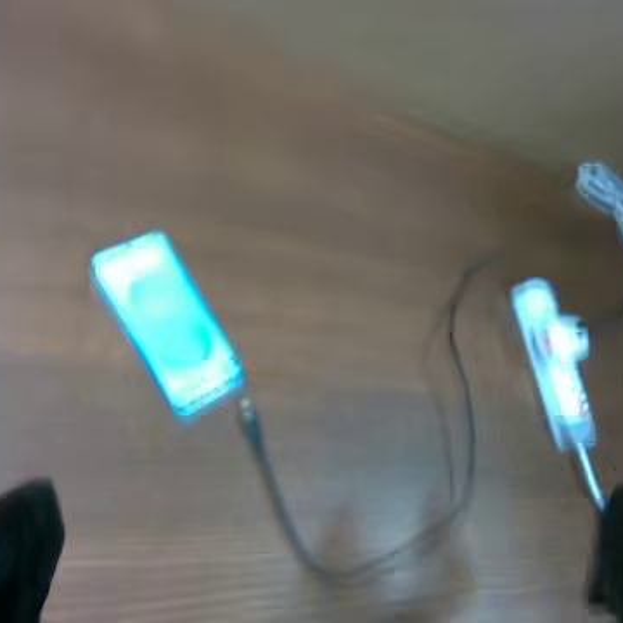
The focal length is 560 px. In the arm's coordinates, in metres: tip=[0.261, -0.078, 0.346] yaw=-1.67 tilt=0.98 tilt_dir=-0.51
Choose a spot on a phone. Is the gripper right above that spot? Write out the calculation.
Phone: pixel (144, 284)
Spot straight below the gripper: (68, 543)
Error right in the picture ≈ 0.022 m
Error up in the picture ≈ 0.203 m
Picture right, in the arm's axes = (cos(yaw), sin(yaw)) = (cos(-1.67), sin(-1.67)) = (-0.099, -0.995)
Picture up, in the arm's axes = (-sin(yaw), cos(yaw)) = (0.995, -0.099)
Move = error right × picture right + error up × picture up = 0.022 × (-0.099, -0.995) + 0.203 × (0.995, -0.099) = (0.200, -0.042) m
New position = tip + move = (0.261, -0.078) + (0.200, -0.042) = (0.461, -0.120) m
Length of the move = √(0.200² + (-0.042)²) = 0.204 m
Lined up (within 0.02 m)? 0.204 ≥ 0.02, so no
